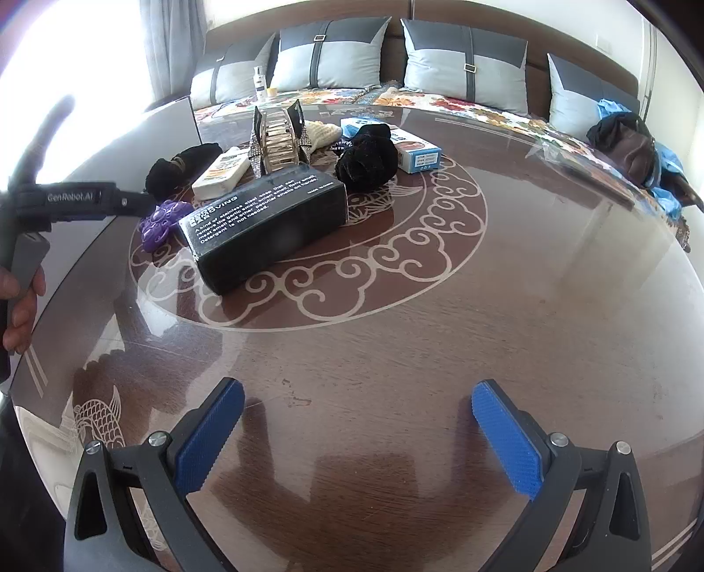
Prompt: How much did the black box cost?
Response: I can't tell its price from the photo.

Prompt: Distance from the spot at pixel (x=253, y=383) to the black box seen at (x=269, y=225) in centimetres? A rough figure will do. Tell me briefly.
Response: From the black box seen at (x=269, y=225) to the spot at pixel (x=253, y=383) it is 9 centimetres.

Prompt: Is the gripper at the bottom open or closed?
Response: Wide open

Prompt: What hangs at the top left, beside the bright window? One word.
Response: Curtain

